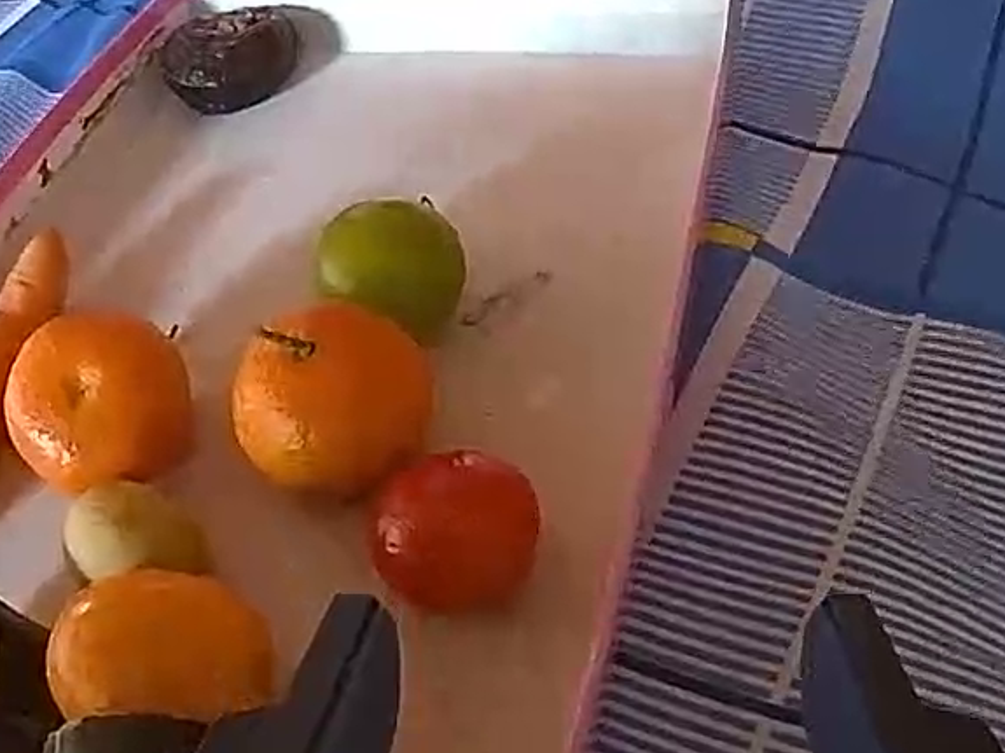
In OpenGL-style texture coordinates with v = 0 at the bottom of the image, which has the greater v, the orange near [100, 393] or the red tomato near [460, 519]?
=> The orange.
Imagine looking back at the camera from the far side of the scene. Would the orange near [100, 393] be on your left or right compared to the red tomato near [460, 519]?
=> Right.
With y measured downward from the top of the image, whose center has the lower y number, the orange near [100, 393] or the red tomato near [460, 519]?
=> The orange.
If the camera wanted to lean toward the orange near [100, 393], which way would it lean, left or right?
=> Left.
